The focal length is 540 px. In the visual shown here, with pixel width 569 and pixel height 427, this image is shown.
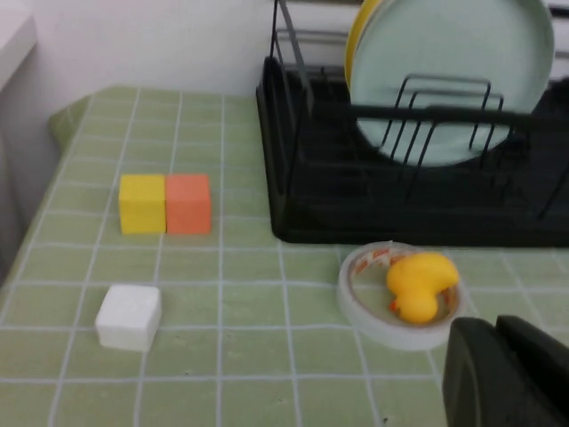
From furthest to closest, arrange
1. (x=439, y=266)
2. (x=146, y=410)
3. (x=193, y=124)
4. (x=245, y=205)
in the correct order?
(x=193, y=124)
(x=245, y=205)
(x=439, y=266)
(x=146, y=410)

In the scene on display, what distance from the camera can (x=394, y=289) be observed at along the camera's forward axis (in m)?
0.412

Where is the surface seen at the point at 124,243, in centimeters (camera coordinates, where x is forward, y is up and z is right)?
(45.0, -1.9, -13.1)

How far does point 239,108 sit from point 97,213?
0.828 feet

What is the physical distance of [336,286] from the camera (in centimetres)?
43.3

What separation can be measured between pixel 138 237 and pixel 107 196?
0.069 metres

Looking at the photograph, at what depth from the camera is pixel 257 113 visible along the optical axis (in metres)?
0.657

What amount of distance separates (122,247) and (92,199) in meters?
0.074

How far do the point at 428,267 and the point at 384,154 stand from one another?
0.194 m

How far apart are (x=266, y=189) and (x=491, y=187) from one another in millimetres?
223

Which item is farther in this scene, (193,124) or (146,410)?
(193,124)

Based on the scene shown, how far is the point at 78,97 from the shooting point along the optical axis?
27.25 inches

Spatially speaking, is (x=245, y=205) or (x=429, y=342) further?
(x=245, y=205)

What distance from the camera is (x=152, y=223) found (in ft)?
1.495

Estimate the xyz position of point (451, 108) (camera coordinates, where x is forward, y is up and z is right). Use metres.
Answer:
(0.399, 0.083, 0.125)

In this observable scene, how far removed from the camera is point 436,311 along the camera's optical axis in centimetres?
40.4

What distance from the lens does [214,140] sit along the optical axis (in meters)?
0.599

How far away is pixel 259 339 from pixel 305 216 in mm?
121

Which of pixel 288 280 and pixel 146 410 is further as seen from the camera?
pixel 288 280

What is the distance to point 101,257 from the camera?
1.425 ft

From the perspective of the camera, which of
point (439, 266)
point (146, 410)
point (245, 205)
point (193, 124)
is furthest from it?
point (193, 124)

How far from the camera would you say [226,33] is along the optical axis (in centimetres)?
65.6

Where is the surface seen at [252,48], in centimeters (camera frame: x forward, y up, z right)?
(67.1, 21.5, -3.6)
